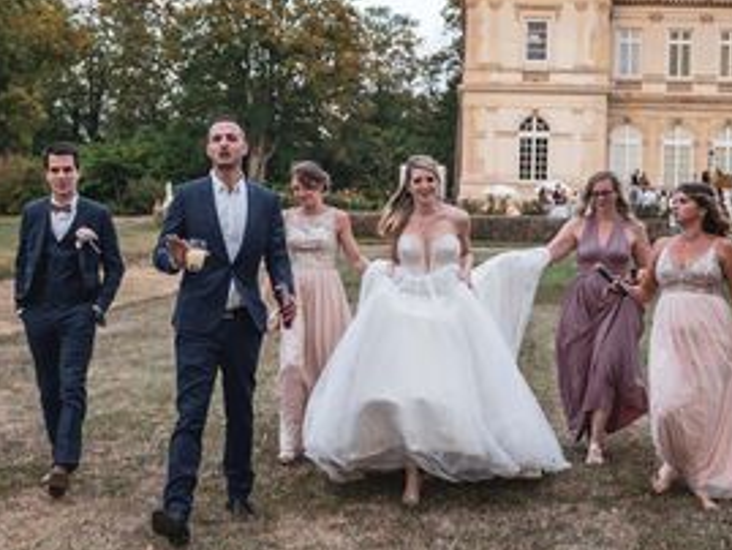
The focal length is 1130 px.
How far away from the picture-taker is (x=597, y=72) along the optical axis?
46042 millimetres

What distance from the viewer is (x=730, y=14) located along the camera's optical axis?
47.3 m

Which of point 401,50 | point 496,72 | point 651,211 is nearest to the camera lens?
point 651,211

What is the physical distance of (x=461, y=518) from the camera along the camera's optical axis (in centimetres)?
611

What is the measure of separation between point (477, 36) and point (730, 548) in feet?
138

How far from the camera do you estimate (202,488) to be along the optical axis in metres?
6.68

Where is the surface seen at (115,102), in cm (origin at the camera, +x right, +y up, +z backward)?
(-1159, 802, -5278)

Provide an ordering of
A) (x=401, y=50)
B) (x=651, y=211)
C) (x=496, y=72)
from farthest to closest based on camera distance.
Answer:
(x=401, y=50)
(x=496, y=72)
(x=651, y=211)

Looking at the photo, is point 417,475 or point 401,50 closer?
point 417,475

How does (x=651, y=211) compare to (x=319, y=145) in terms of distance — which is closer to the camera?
(x=651, y=211)

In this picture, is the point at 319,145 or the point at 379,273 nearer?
the point at 379,273

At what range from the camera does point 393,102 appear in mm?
56506

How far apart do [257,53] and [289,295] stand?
148 feet

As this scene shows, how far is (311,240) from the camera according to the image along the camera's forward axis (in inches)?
297

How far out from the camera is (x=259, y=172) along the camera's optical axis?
49.6m

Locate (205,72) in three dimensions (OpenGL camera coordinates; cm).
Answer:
(-698, 885, -4950)

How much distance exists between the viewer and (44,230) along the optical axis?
6.66 metres

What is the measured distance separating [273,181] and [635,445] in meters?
45.1

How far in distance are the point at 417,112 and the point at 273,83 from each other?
1042cm

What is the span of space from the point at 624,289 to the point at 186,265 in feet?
10.1

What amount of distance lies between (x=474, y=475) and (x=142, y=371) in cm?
492

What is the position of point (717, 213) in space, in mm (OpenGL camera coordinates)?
(2098, 366, -6666)

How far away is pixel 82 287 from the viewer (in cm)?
662
